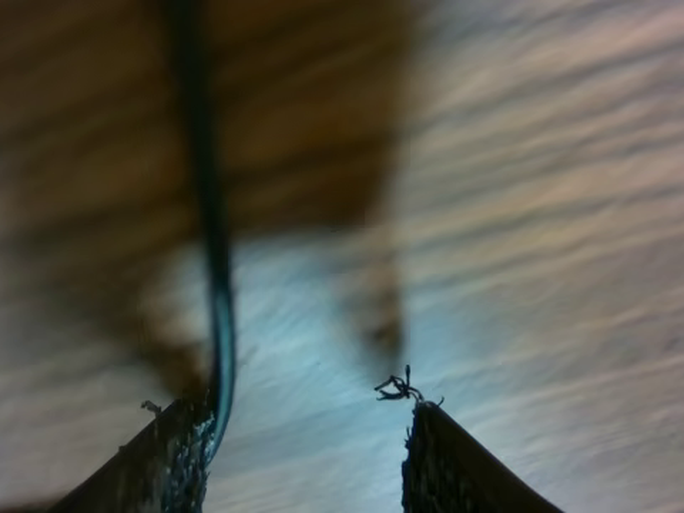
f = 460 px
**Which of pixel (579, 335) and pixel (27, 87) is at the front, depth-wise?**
pixel (27, 87)

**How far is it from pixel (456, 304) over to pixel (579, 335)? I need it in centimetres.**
3.4 centimetres

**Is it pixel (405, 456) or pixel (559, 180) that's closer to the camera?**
pixel (559, 180)

